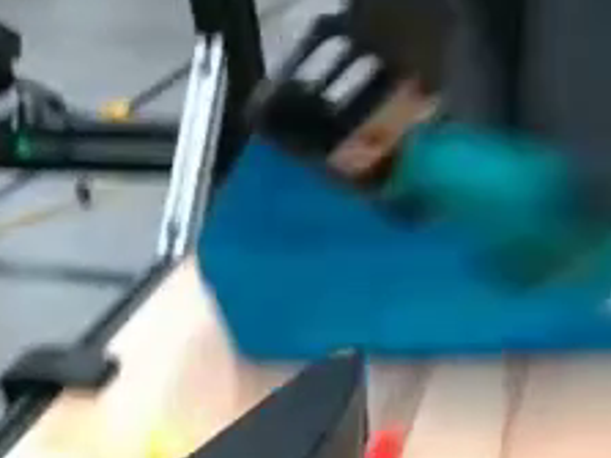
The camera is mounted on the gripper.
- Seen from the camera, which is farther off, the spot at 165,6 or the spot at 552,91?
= spot at 165,6
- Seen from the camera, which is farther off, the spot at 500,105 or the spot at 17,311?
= spot at 17,311
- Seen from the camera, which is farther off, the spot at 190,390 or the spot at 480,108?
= spot at 190,390
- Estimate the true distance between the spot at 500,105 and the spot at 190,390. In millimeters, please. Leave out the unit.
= 343
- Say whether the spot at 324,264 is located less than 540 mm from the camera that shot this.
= yes
